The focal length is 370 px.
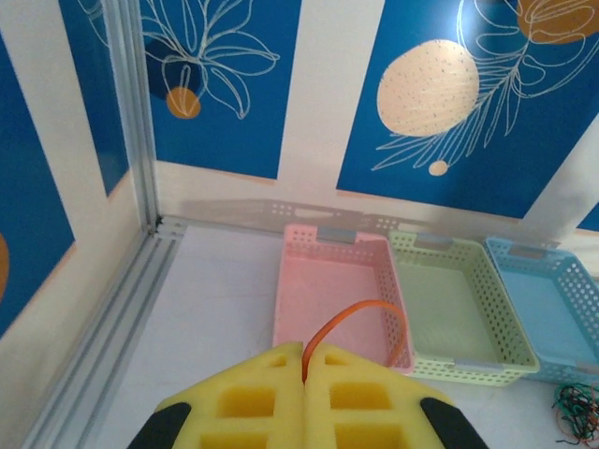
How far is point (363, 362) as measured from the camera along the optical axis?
80mm

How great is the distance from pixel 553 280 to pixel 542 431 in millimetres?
382

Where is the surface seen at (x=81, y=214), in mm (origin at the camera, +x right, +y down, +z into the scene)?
(-335, -14, 562)

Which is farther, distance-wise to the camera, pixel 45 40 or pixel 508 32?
pixel 508 32

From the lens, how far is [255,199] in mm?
800

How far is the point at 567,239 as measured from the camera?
2.707ft

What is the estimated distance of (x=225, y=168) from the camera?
754 mm

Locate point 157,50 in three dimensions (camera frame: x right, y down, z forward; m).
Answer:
(-0.237, -0.289, 0.609)

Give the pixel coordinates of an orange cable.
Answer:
(360, 307)

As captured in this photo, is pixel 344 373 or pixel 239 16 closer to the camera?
pixel 344 373

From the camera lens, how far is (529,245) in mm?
797

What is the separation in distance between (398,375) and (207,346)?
0.579 m

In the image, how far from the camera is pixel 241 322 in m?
0.644

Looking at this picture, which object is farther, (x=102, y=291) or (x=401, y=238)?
(x=401, y=238)

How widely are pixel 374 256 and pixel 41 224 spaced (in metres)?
0.571

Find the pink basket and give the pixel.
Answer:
(328, 282)

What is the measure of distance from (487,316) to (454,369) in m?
0.188

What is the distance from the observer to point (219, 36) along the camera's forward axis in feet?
1.932

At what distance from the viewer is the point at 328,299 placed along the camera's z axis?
70.2 cm
